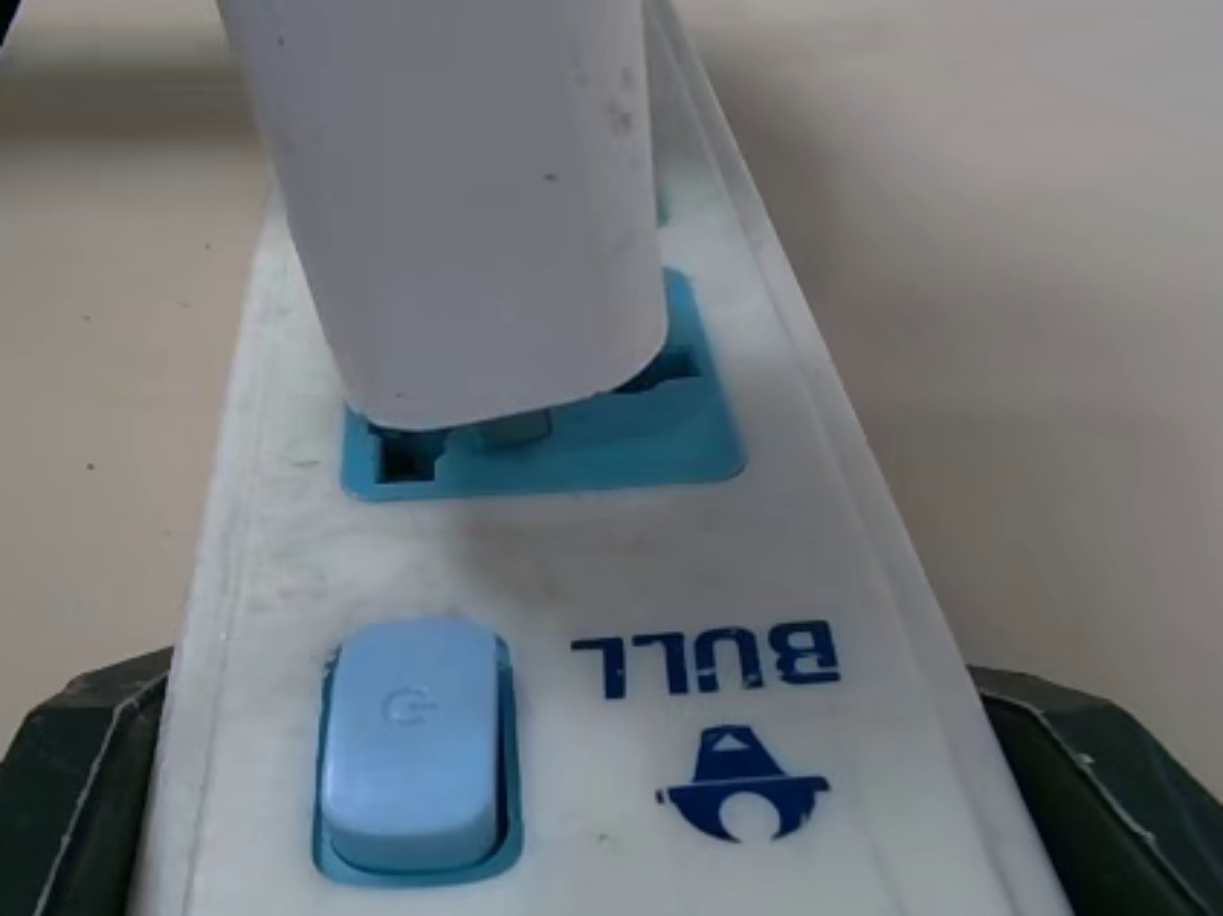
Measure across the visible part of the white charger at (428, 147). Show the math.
Real size ≈ 2.5 cm
Edges: (272, 158), (647, 132)
Size in pixels = sqrt((647 - 272)^2 + (158 - 132)^2) = 376 px
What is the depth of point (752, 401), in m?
0.093
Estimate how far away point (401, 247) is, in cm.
7.6
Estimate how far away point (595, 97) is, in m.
0.070
